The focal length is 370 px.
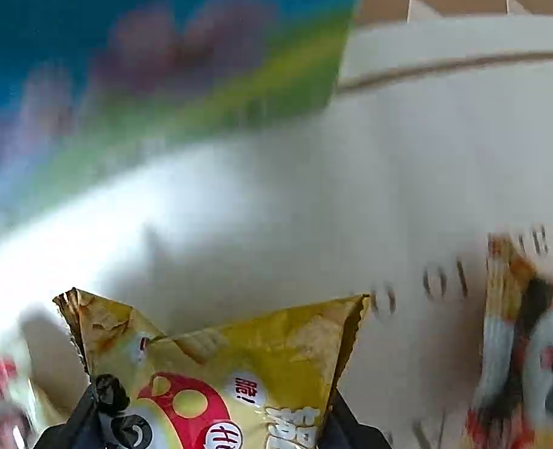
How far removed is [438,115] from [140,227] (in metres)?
0.135

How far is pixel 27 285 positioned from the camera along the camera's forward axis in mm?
144

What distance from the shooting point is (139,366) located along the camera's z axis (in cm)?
8.6

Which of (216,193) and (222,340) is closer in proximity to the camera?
(222,340)

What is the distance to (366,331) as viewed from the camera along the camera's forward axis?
0.143 m

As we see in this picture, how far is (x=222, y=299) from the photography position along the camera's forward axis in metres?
0.144

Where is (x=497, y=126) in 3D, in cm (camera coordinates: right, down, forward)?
(10.3, -4.9, 14.9)

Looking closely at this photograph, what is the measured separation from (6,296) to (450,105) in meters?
0.224

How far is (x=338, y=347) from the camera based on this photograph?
0.093 m

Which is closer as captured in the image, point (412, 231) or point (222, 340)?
point (222, 340)

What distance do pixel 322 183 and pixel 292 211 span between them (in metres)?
0.016

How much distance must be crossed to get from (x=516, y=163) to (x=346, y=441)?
14.5 cm

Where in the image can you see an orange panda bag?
(547,368)

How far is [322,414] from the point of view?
0.292 ft

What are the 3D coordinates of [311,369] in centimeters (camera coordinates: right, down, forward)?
(1.0, 3.7, 9.1)

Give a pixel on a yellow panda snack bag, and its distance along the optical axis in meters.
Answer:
(220, 411), 0.087 meters

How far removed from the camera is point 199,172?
0.146 m

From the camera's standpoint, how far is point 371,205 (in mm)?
146

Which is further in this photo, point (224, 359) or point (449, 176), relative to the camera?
point (449, 176)
